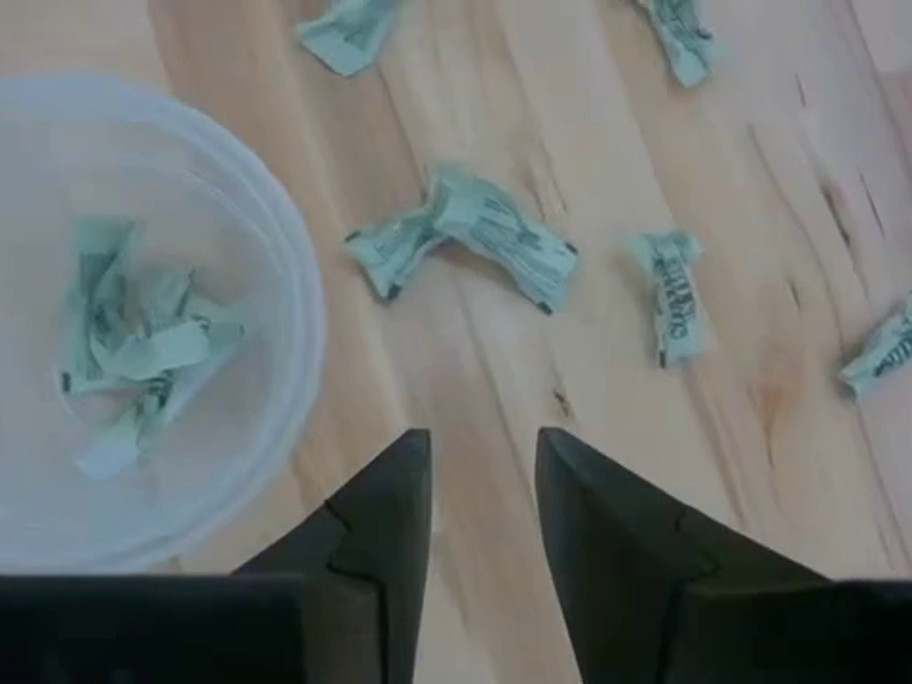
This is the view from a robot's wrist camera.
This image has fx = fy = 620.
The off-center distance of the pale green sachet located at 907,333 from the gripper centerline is 191 millimetres to the right.
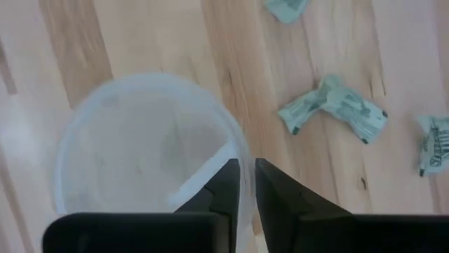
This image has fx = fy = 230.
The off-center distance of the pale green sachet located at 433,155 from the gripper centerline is 150 millimetres to the right.
